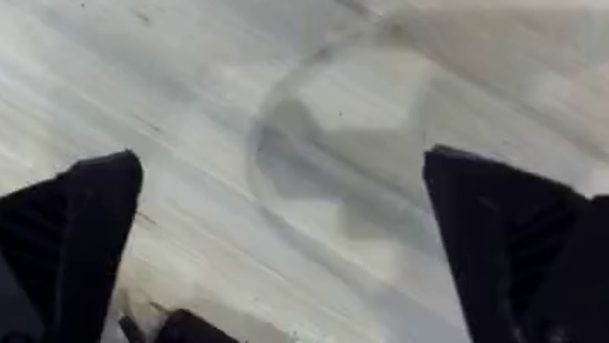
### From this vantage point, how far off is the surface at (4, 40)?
In camera coordinates, the surface at (4, 40) has a depth of 0.425 metres.

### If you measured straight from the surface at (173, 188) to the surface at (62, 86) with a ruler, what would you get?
Measured point to point, the surface at (173, 188) and the surface at (62, 86) are 0.106 metres apart.

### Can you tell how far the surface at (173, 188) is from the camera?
From where the picture was taken, the surface at (173, 188) is about 0.440 metres away.

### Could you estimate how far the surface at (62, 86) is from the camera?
Looking through the camera, the surface at (62, 86) is about 0.429 metres away.

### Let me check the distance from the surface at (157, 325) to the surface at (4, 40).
The distance from the surface at (157, 325) to the surface at (4, 40) is 0.233 metres.

